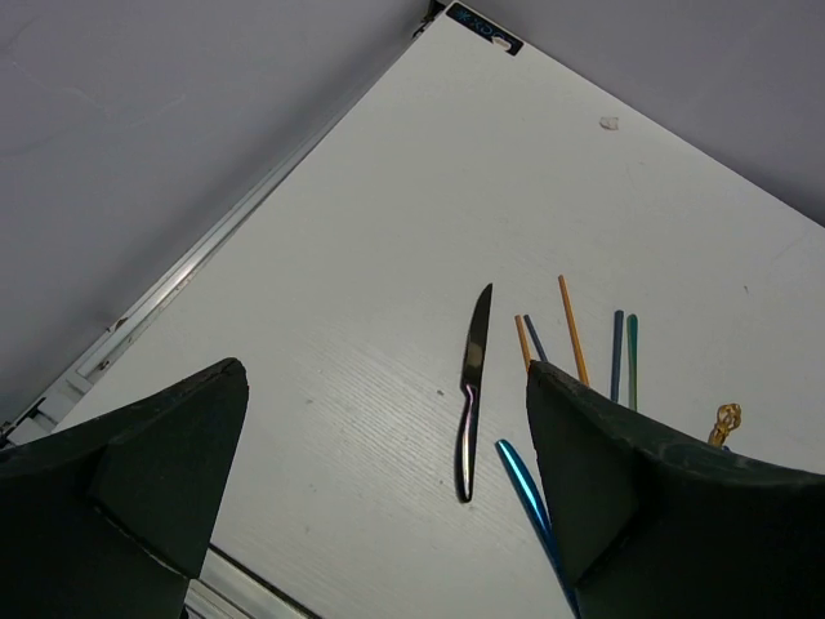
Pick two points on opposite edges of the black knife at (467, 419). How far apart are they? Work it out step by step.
Real size: about 20.2 cm
Endpoints: (460, 502), (480, 294)
Apparent size = sqrt((480 - 460)^2 + (502 - 294)^2) = 209 px
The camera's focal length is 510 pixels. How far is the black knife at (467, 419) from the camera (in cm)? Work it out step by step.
Distance from the camera = focal length * real size / apparent size = 510 * 20.2 / 209 = 49.3 cm
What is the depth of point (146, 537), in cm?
9.3
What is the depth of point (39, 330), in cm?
40.3
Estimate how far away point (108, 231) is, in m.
0.410
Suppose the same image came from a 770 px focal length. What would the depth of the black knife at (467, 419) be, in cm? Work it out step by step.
Distance from the camera = focal length * real size / apparent size = 770 * 20.2 / 209 = 74.4 cm
